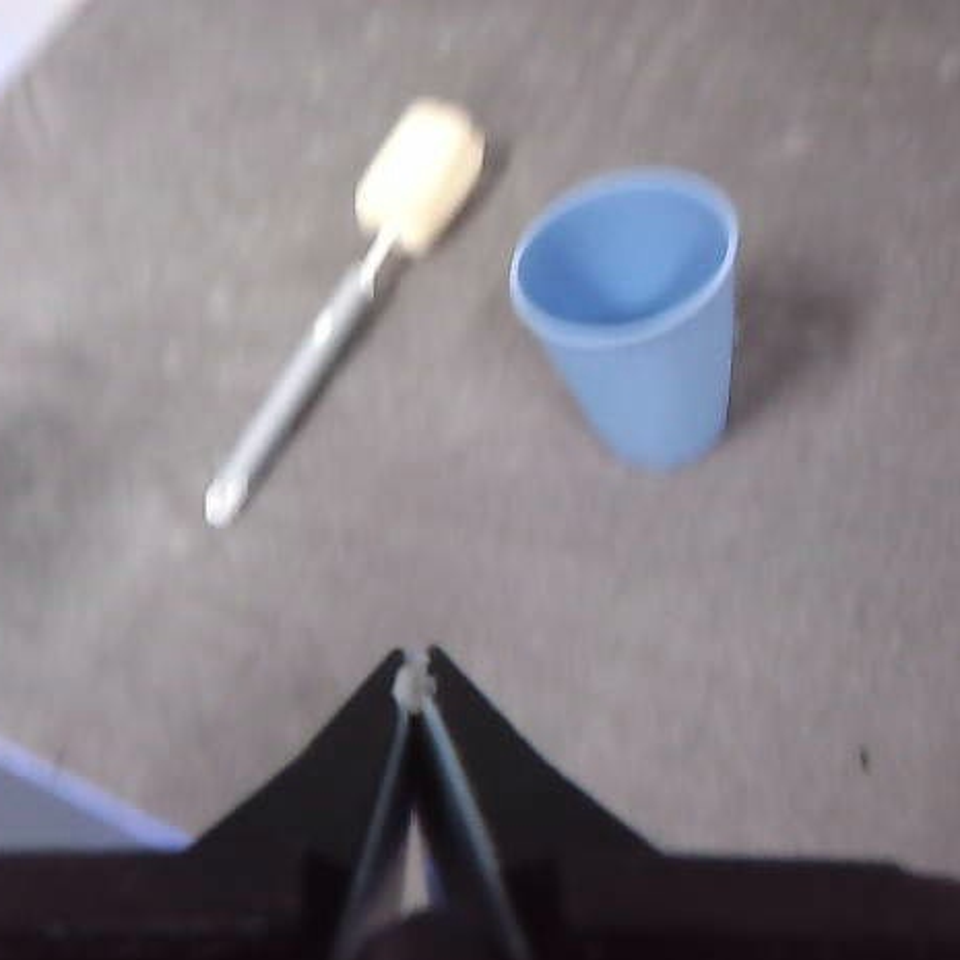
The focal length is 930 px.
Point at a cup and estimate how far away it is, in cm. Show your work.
Location: (622, 288)
Opposite edges: (615, 455), (627, 173)
Size in the image = sqrt((627 - 615)^2 + (455 - 173)^2) = 282 px
Real size: about 11.8 cm
Distance = focal length * real size / size in the image = 930 * 11.8 / 282 = 38.9 cm
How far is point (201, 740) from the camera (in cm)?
42.7
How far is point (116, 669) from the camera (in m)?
0.47
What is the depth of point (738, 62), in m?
0.53
